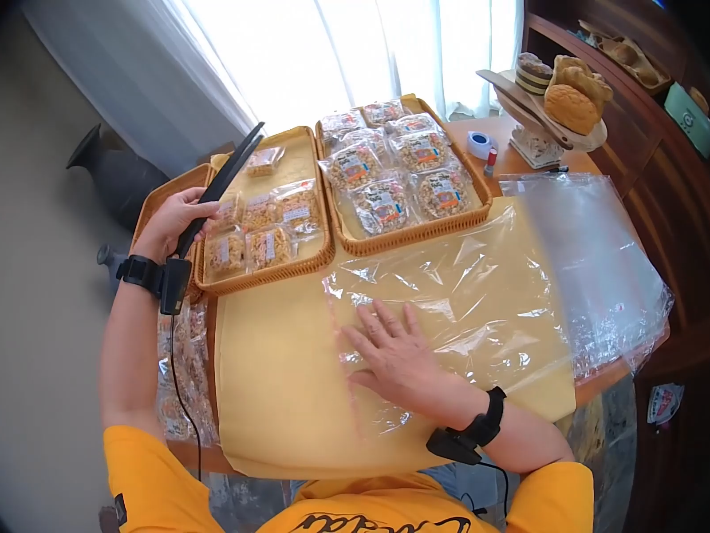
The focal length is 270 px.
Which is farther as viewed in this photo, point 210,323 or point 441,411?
point 210,323

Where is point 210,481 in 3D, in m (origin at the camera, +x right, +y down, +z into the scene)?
(-0.648, 0.993, 0.826)

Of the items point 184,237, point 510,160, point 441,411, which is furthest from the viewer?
point 510,160

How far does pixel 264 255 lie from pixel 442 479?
495mm

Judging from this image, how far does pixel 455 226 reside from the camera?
1.262 feet

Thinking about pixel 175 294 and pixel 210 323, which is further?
pixel 210 323

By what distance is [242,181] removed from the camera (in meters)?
0.525

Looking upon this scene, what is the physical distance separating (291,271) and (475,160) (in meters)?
0.393

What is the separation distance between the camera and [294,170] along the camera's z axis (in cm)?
51.3

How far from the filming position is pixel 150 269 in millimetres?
254

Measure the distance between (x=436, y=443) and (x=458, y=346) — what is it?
0.126 m

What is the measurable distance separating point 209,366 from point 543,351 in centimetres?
49.3

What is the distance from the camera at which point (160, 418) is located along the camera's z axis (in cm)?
29.6

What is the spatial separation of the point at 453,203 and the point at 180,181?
0.621 metres

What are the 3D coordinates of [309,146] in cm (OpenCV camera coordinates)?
(-9.2, -24.8, 51.9)

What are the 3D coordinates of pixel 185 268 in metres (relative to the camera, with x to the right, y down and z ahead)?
(-0.209, 0.001, 0.290)

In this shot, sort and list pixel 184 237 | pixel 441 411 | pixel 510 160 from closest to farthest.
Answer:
pixel 441 411
pixel 184 237
pixel 510 160

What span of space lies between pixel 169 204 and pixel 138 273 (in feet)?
0.354

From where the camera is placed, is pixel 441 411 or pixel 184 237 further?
pixel 184 237

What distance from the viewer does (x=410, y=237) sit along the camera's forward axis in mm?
387

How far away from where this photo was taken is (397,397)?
27.6cm

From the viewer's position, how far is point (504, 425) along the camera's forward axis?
0.224m

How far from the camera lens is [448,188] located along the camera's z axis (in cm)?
38.6
